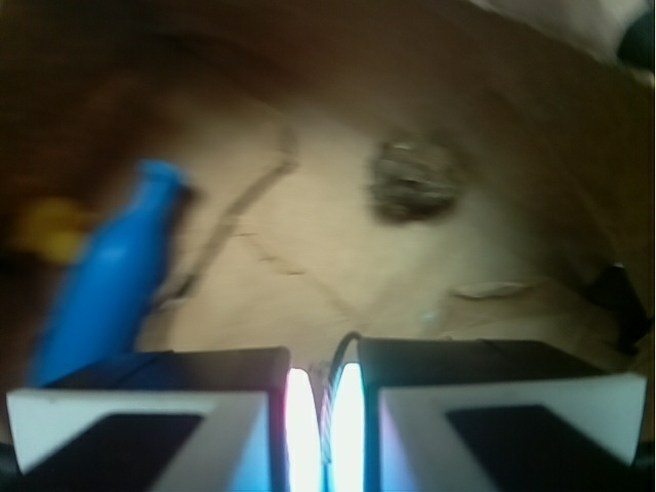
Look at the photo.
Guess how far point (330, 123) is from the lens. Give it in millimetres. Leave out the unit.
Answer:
158
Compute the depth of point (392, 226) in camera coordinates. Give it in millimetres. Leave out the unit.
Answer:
153
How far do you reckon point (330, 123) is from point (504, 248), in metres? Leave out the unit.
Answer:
0.096
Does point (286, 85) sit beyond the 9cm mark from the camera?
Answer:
Yes
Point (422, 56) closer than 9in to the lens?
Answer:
Yes
